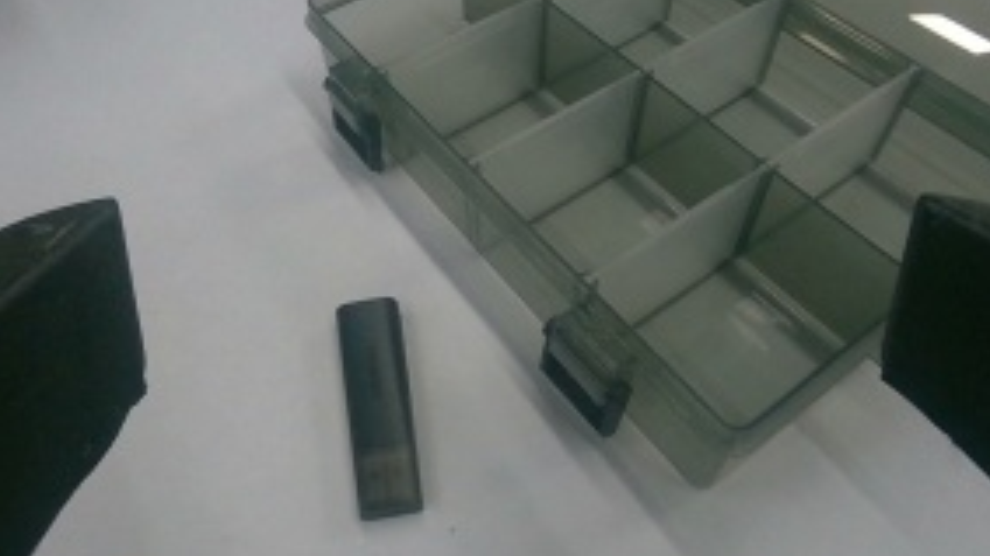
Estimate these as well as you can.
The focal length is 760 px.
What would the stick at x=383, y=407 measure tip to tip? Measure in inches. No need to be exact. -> I'd put the stick at x=383, y=407 at 2 in.
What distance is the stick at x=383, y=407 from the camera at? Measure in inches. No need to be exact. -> Depth: 8 in.
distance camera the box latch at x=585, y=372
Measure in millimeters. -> 186 mm or so.
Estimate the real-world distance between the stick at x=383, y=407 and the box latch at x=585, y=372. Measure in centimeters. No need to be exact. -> My estimate is 5 cm.
